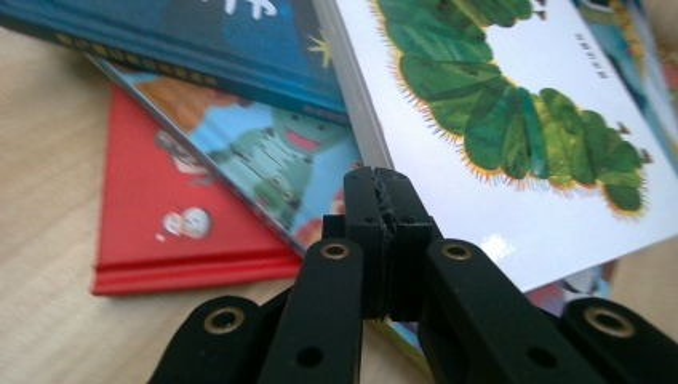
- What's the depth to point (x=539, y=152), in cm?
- Somewhere near 11 centimetres.
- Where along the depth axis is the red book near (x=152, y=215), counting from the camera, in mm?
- The red book near (x=152, y=215) sits about 109 millimetres away.
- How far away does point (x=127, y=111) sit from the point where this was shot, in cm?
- It's 12 centimetres away.
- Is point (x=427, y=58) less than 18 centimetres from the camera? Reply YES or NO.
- YES.
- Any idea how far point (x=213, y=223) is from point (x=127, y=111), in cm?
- Somewhere around 5 centimetres.
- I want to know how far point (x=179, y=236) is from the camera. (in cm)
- Somewhere near 11 centimetres.
